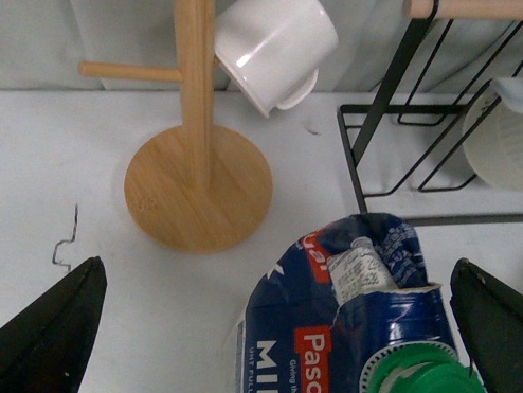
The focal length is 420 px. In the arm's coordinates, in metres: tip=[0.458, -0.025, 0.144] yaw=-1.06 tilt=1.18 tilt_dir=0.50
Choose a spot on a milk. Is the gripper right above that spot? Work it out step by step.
Milk: at (347, 335)
Where the gripper would land: (231, 373)
Gap right in the image ≈ 0.028 m
Gap up in the image ≈ -0.007 m (as if seen from straight overhead; perspective puts the point's pixel above the landing spot)
Image right, in the arm's axes = (cos(yaw), sin(yaw)) = (cos(-1.06), sin(-1.06)) = (0.489, -0.872)
Image up, in the arm's axes = (-sin(yaw), cos(yaw)) = (0.872, 0.489)
Move = gap right × image right + gap up × image up = 0.028 × (0.489, -0.872) + (-0.007) × (0.872, 0.489) = (0.008, -0.028) m
New position = tip + move = (0.458, -0.025) + (0.008, -0.028) = (0.466, -0.053) m
Length of the move = √(0.008² + (-0.028)²) = 0.029 m
Lined up (within 0.02 m)? 0.029 ≥ 0.02, so no
